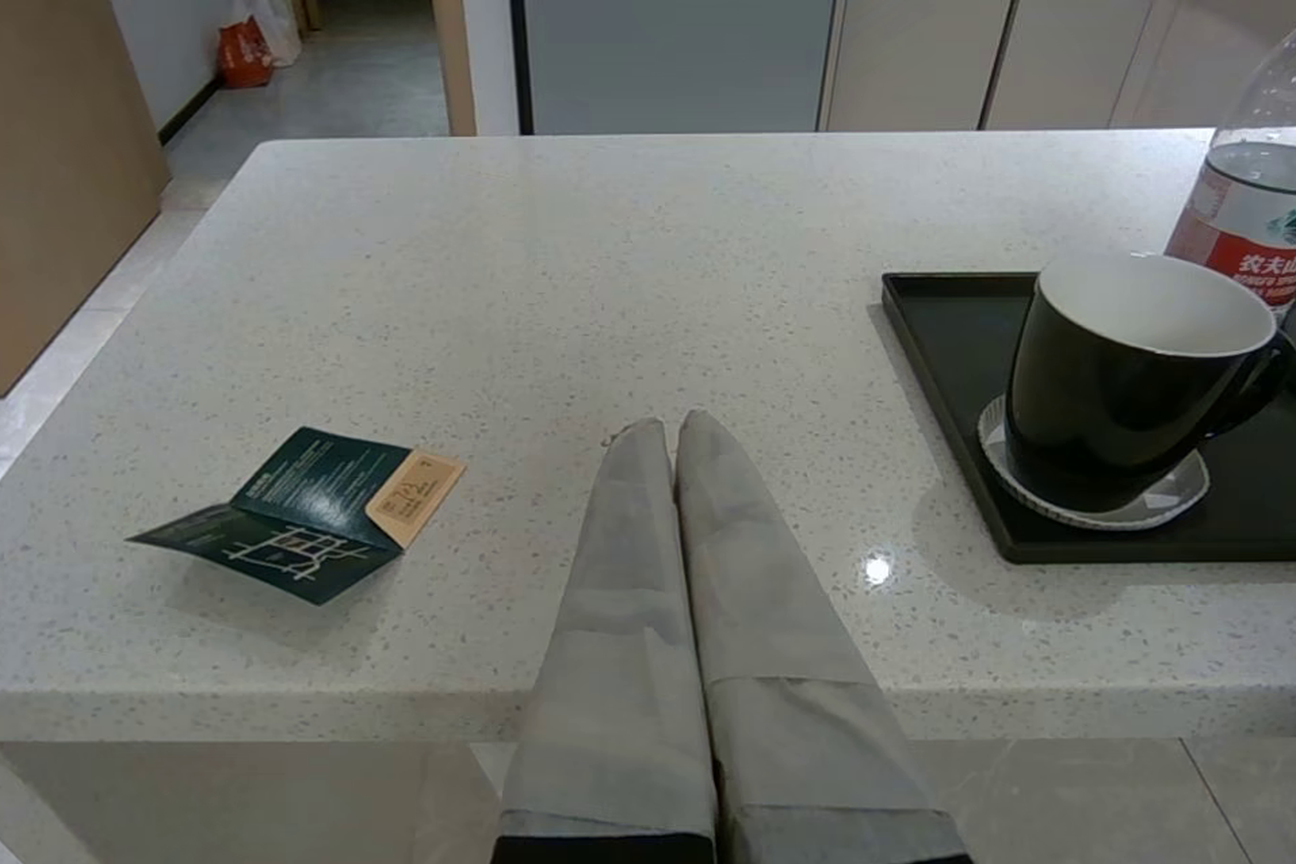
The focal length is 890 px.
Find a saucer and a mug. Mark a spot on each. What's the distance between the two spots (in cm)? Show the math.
Saucer: pixel (1176, 492), depth ≈ 41.3 cm
Mug: pixel (1151, 360), depth ≈ 34.0 cm
Offset in the image plane ≈ 7.7 cm
Depth offset = 41.3 − 34.0 = 7.3 cm
Distance = √(offset in the image plane² + depth offset²) = √(7.7² + 7.3²) = 10.6 cm
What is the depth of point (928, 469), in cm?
44.6
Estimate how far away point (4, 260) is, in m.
2.02
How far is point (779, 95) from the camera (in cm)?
189.6
